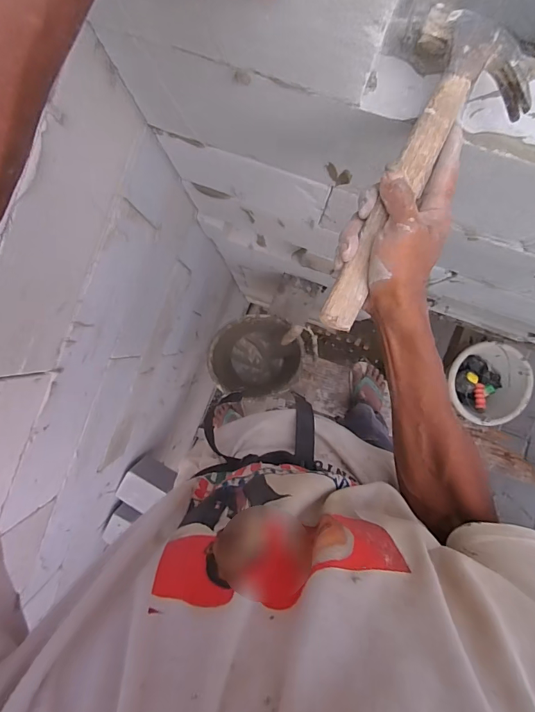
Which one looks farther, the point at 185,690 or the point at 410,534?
the point at 410,534

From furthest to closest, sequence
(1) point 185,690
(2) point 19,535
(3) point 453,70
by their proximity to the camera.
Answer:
(2) point 19,535 → (3) point 453,70 → (1) point 185,690

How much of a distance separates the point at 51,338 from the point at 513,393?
1.25m

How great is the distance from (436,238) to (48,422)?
63.1 centimetres

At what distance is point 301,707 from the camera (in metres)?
0.17

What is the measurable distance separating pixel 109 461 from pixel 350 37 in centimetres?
105.6

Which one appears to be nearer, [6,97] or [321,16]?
[6,97]

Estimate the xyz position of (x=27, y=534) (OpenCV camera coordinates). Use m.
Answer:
(-0.454, 0.337, 0.723)

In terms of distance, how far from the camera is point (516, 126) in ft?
1.29

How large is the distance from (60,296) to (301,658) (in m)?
0.52

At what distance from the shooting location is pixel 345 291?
381 millimetres

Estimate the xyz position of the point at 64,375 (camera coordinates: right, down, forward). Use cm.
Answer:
(-33.7, 3.2, 63.5)

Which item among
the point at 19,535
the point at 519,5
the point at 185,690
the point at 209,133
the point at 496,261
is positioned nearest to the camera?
the point at 185,690

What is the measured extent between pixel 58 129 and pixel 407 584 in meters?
0.52

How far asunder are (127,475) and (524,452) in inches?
57.28

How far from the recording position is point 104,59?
44.6 centimetres

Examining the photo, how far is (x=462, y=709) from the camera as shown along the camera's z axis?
0.17 meters

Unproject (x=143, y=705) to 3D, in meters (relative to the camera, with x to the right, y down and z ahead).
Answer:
(-0.052, 0.146, 0.162)

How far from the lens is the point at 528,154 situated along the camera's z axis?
1.293 feet

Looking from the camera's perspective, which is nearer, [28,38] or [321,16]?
[28,38]

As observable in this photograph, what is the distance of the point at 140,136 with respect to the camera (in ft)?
1.90

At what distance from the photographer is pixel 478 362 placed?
1291mm

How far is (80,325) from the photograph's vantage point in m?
0.62
